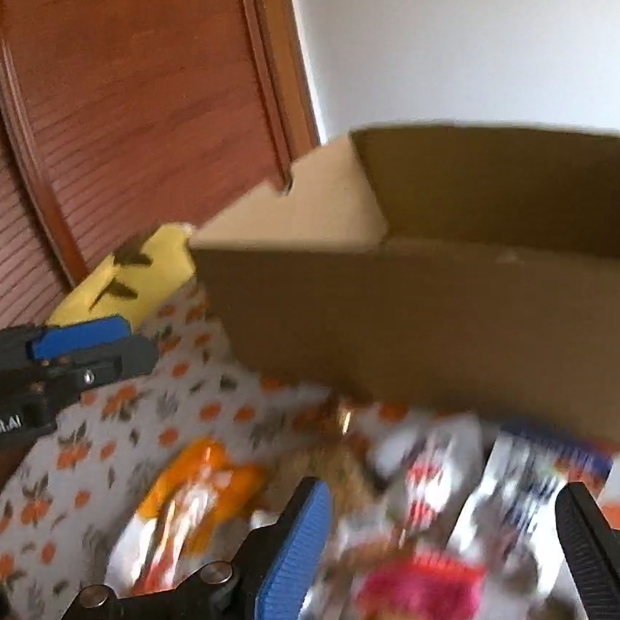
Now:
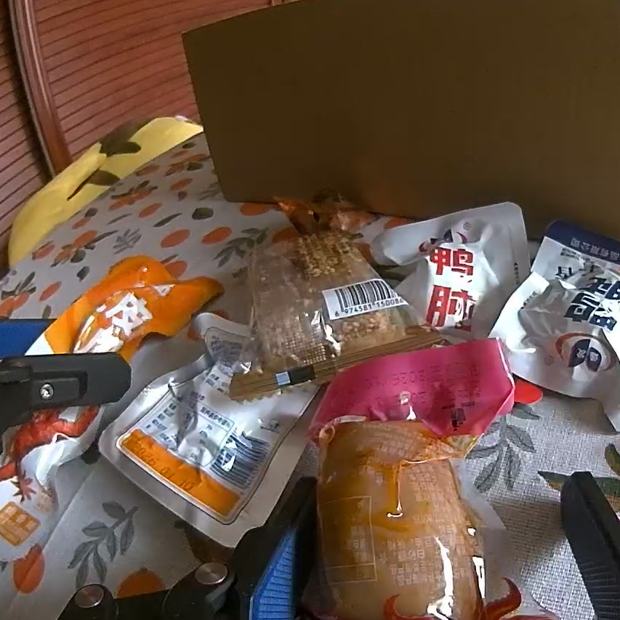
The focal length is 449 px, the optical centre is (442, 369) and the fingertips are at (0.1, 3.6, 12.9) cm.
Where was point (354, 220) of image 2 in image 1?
[353, 415]
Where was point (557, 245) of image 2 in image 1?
[506, 444]
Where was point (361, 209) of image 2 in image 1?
[359, 400]
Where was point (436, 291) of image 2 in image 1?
[414, 503]
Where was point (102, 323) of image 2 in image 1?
[181, 509]
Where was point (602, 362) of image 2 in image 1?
[524, 558]
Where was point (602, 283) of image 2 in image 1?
[535, 484]
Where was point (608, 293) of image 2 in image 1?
[538, 493]
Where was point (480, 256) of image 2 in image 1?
[445, 469]
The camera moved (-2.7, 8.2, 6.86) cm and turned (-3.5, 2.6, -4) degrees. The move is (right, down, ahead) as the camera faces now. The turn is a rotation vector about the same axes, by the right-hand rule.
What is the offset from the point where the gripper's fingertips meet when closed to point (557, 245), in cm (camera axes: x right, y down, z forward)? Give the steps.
Same point in image 1: (506, 444)
Lens distortion: small
With the camera's turn undone = (506, 444) rotated by (3.5, -2.6, 4) degrees = (481, 419)
Parallax in y = 419 − 245 = 174 px
Pixels from centre = 419 − 369 = 50 px
Depth = (focal length × move down − pixels from centre × move ahead) ÷ parallax = (449 × 8.2 − 50 × 6.86) ÷ 174 = (3681.8 − 343) ÷ 174 = 3338.8 ÷ 174 = 19.2 cm
Right of the camera ≈ 5.1 cm
Down from the camera ≈ -5.6 cm
Offset = (right, down, depth) − fingertips = (5.1, -5.6, 19.2) − (0.1, 3.6, 12.9) = (5.0, -9.2, 6.3) cm
Between the fingers? no
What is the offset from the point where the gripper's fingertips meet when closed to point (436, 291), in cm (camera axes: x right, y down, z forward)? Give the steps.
Same point in image 1: (414, 503)
Lens distortion: small
With the camera's turn undone = (414, 503) rotated by (3.5, -2.6, 4) degrees = (386, 471)
Parallax in y = 471 − 291 = 180 px
Pixels from centre = 471 − 369 = 102 px
Depth = (focal length × move down − pixels from centre × move ahead) ÷ parallax = (449 × 8.2 − 102 × 6.86) ÷ 180 = (3681.8 − 699.72) ÷ 180 = 2982.08 ÷ 180 = 16.6 cm
Right of the camera = (x − centre x) × depth ÷ focal length = (436 − 442) × 16.6 ÷ 449 = -0.2 cm
Down from the camera = (y − centre y) × depth ÷ focal length = (291 − 369) × 16.6 ÷ 449 = -2.9 cm
Offset = (right, down, depth) − fingertips = (-0.2, -2.9, 16.6) − (0.1, 3.6, 12.9) = (-0.3, -6.5, 3.7) cm
Between the fingers? no
